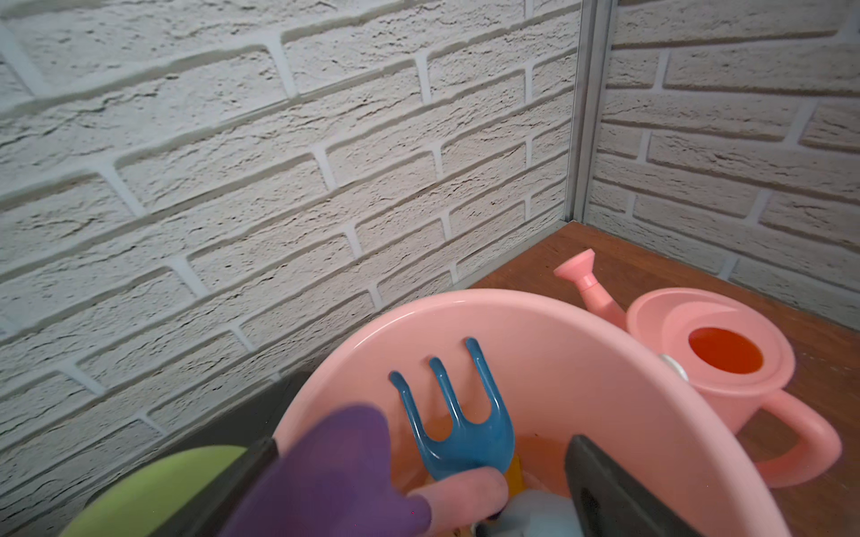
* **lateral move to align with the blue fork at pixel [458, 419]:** right 2.5 centimeters
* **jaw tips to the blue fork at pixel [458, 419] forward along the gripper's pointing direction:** 9.1 centimeters
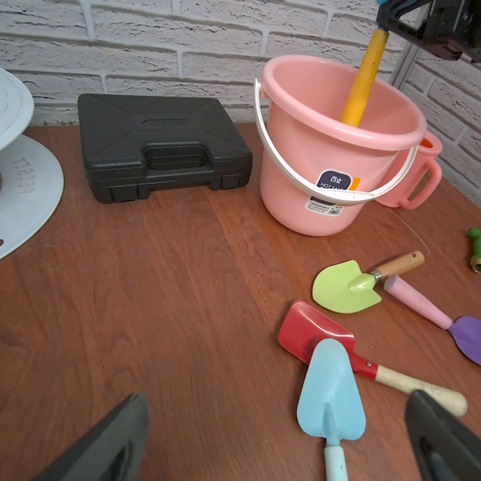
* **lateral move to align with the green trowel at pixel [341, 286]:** right 8.7 centimeters
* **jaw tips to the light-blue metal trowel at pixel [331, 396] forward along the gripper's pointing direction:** 11.7 centimeters
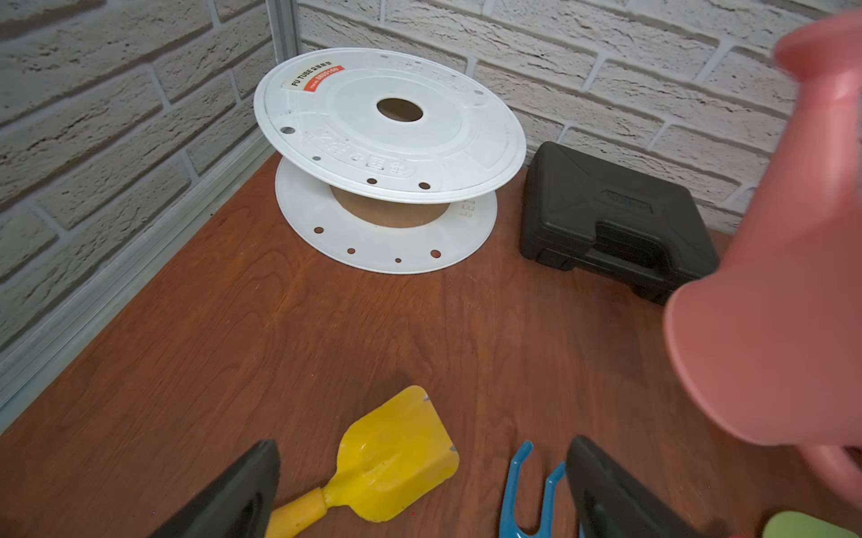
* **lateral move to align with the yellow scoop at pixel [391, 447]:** left 2.7 centimeters
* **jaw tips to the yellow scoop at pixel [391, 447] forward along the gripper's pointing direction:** 9.4 centimeters
